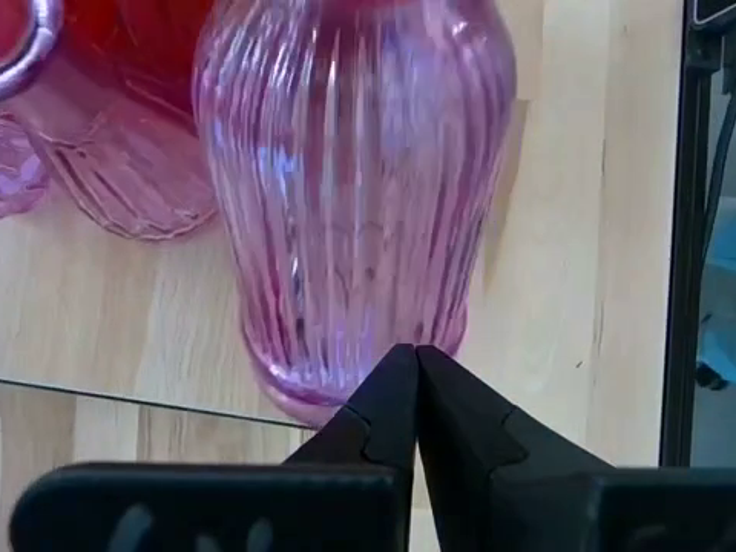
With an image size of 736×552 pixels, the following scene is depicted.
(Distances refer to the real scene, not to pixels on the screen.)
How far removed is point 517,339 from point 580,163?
11.6cm

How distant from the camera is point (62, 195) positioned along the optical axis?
222mm

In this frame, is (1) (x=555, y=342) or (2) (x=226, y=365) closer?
(2) (x=226, y=365)

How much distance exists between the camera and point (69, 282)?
0.731 feet

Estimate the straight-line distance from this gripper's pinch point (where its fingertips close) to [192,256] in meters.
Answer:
0.155

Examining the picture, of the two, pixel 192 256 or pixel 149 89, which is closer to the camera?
pixel 149 89

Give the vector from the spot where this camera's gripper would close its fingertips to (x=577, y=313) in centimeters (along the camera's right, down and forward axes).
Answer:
(11.8, 0.3, 19.7)

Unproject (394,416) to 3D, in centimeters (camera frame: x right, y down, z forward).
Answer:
(0.4, 2.0, 7.1)

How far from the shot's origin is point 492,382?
0.979ft

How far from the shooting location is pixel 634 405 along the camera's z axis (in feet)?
1.023

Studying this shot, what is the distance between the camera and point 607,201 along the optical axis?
1.012ft

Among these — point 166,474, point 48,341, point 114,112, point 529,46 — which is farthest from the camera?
point 529,46

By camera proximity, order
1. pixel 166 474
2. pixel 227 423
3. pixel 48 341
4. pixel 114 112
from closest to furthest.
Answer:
pixel 166 474
pixel 114 112
pixel 48 341
pixel 227 423

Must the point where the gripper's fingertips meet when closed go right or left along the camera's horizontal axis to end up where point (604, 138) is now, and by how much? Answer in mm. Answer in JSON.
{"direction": "right", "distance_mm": 137}

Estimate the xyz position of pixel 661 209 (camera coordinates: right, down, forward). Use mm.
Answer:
(188, -43, 314)

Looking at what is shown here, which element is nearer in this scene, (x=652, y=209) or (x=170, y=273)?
(x=170, y=273)

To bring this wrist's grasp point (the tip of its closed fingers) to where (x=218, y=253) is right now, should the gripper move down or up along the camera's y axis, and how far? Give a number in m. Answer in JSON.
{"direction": "up", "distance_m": 0.030}

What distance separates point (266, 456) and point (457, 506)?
0.756 ft

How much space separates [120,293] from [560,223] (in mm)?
247

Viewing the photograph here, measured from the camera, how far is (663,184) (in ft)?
1.030

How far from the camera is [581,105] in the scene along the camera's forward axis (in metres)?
0.306

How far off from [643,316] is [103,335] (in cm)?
30.8

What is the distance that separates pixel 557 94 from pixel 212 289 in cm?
23.4

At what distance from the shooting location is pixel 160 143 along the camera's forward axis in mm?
182

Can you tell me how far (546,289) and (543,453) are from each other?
25.8 centimetres

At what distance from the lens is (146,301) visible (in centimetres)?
22.8

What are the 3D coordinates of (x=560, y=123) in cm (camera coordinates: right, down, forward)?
(11.8, -9.4, 30.4)
